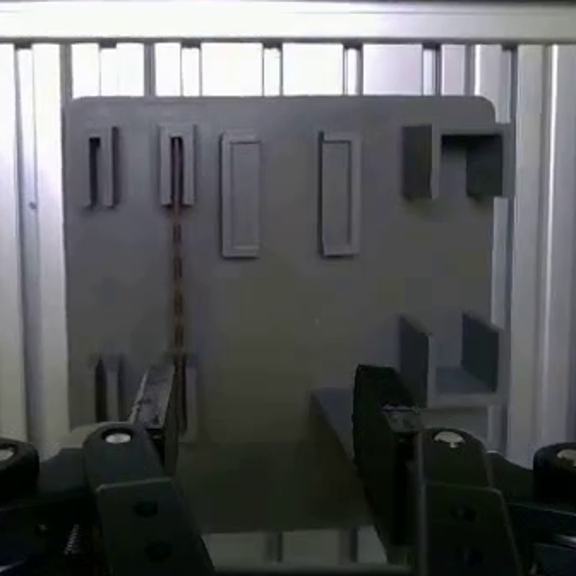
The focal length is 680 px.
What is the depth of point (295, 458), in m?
0.336
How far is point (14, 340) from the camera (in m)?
0.331
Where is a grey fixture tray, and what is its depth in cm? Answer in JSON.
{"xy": [340, 213], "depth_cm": 31.8}
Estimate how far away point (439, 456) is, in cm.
10.2
